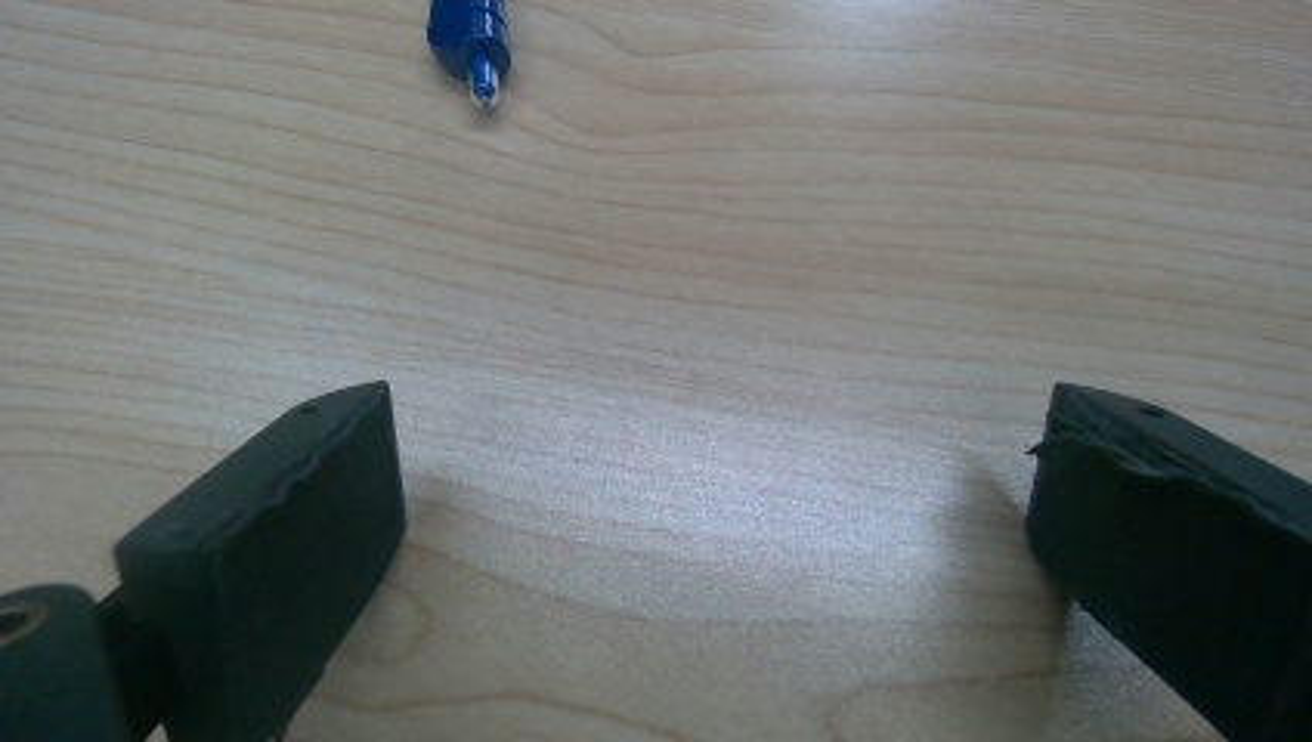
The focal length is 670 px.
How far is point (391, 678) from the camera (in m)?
0.090
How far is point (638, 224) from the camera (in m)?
0.123
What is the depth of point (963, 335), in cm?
11.3
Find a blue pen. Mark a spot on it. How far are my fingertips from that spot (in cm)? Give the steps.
Where the fingertips would meet: pixel (707, 422), depth ≈ 11.2 cm
Blue pen: pixel (474, 60), depth ≈ 13.3 cm
Ahead = object depth − fingertip depth = 13.3 − 11.2 = 2.1 cm
Right of the fingertips ≈ -4.4 cm
Down from the fingertips ≈ -7.0 cm
Total distance = √(ahead² + right² + down²) = √(2.1² + (-4.4)² + (-7.0)²) = 8.5 cm
